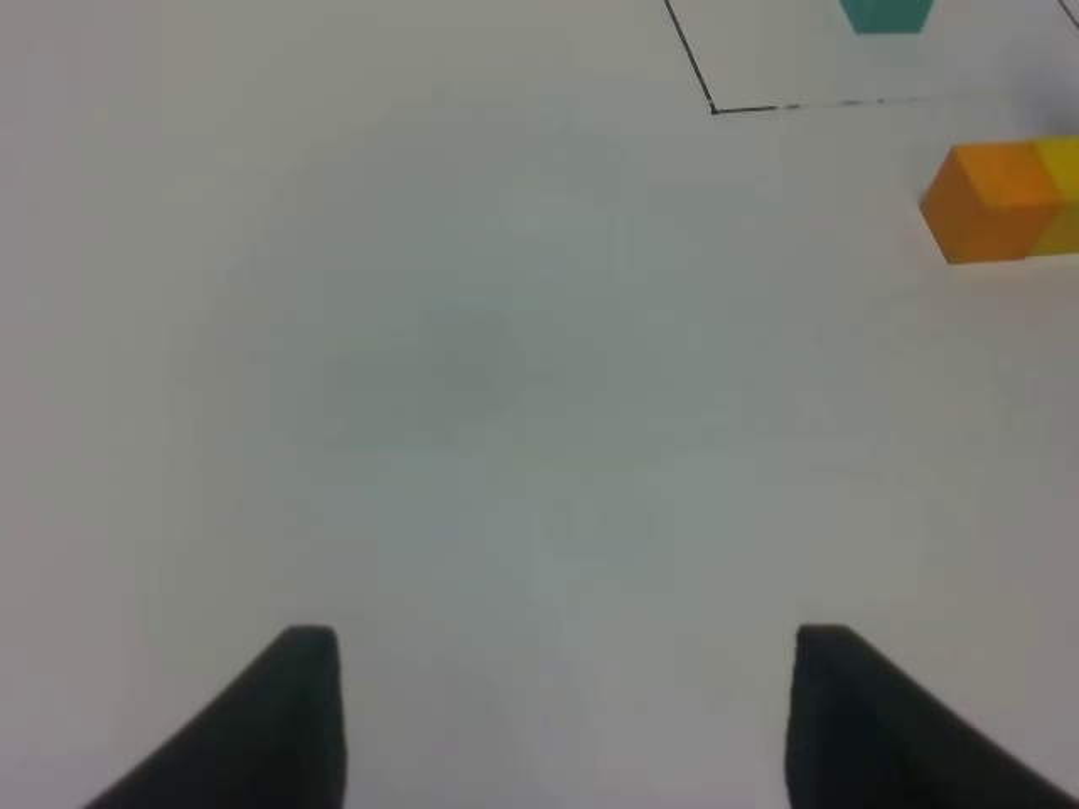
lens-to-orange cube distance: 0.45 m
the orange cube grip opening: 0.06 m
